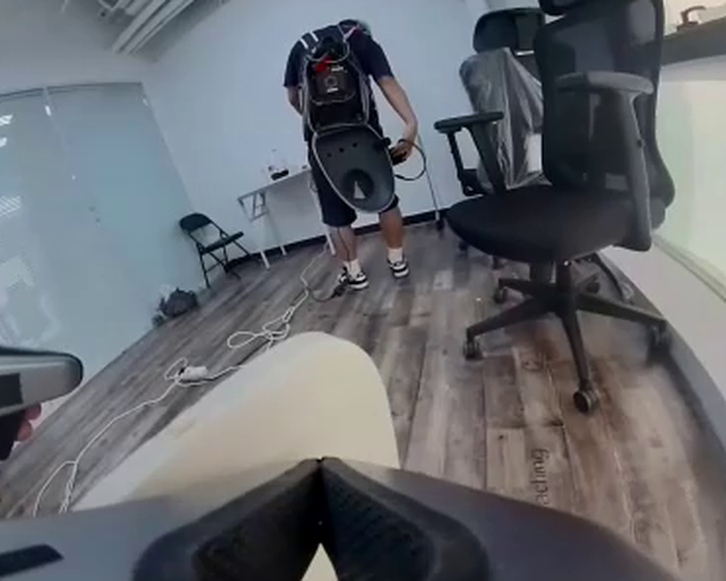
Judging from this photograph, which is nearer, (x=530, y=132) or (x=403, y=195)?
(x=530, y=132)

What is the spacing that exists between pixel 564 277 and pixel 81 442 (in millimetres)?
2241

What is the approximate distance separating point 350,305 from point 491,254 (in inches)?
38.09

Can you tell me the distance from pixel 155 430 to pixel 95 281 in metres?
1.715

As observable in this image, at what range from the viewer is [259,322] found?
1.724 metres

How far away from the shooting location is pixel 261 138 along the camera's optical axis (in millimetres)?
2604

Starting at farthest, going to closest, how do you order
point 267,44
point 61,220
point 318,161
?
point 267,44 → point 61,220 → point 318,161

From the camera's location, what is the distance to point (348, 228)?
5.506 ft

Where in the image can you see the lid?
(259, 422)

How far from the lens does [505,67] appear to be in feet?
3.259

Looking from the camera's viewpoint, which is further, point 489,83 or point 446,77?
point 446,77

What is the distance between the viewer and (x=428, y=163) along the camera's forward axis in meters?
2.440

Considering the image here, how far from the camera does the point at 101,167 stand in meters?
1.955

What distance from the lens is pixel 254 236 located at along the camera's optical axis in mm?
3123

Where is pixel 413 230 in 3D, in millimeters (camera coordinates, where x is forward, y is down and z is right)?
(2598, -526, 443)

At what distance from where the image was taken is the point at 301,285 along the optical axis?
2105mm

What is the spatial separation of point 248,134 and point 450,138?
2.062 meters

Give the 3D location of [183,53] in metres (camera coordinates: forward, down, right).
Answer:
(2.260, -2.494, -1.736)
